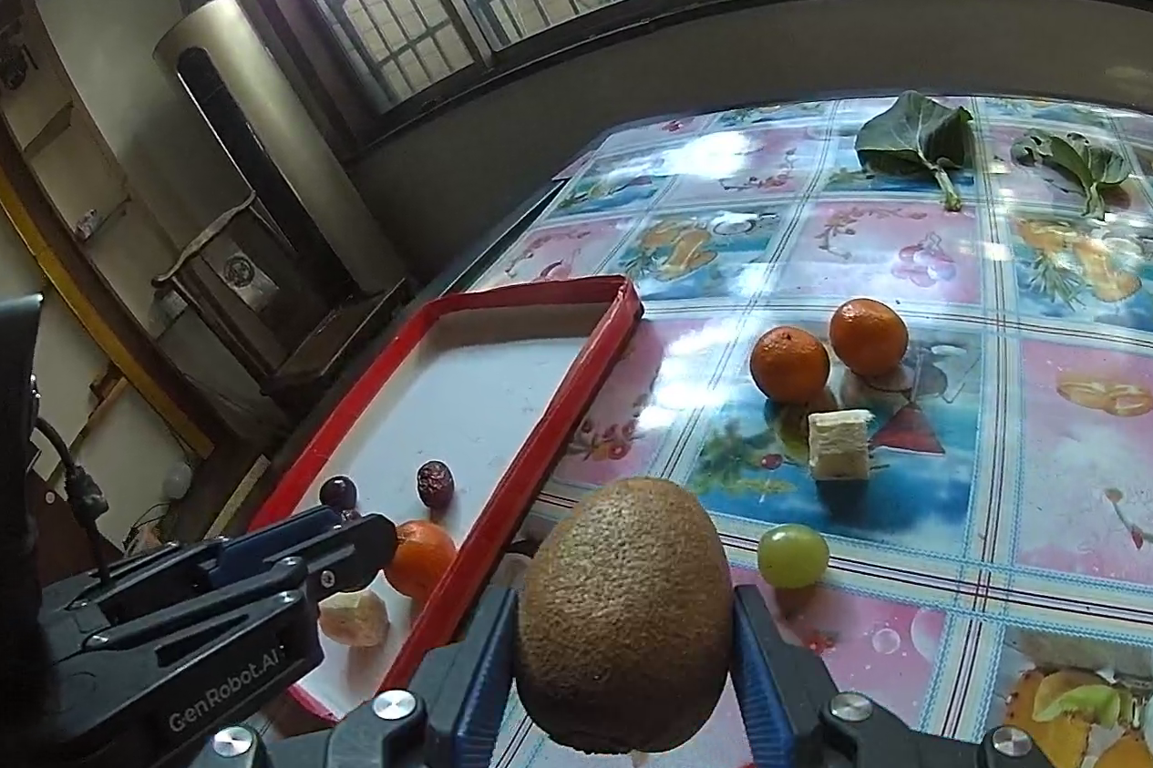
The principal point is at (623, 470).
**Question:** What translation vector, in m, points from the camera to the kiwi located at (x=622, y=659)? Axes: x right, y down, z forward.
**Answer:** (0.001, 0.034, 0.092)

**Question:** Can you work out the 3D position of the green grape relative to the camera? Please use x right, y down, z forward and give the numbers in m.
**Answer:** (0.059, 0.032, 0.187)

